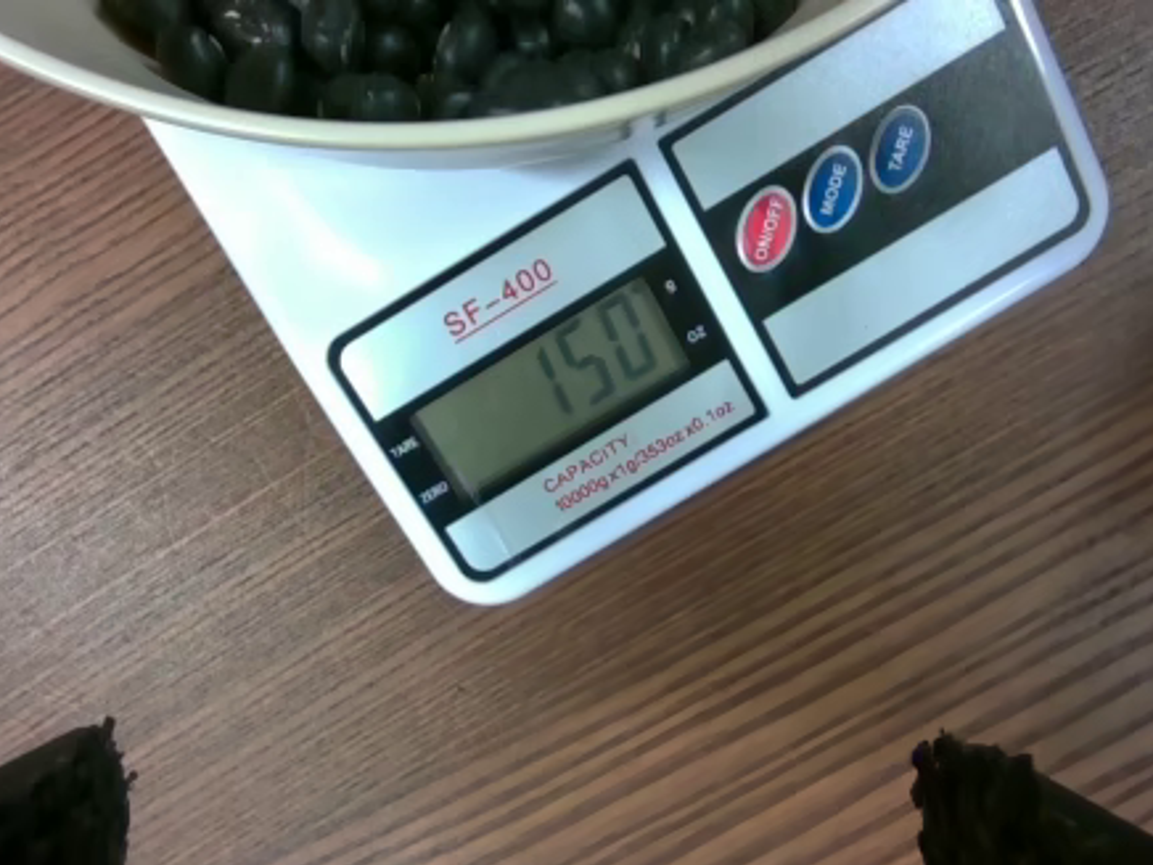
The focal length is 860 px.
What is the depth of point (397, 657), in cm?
19.0
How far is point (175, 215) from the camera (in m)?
0.180
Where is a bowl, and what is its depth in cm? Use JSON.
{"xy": [70, 62], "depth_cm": 7.9}
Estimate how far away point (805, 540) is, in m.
0.188
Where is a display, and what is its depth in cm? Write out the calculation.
Location: (598, 361)
Endpoints: (441, 462), (665, 321)
Size in the image = sqrt((665 - 441)^2 + (462 - 321)^2) = 265 px
Real size: about 5.1 cm
Distance = focal length * real size / size in the image = 860 * 5.1 / 265 = 16.6 cm
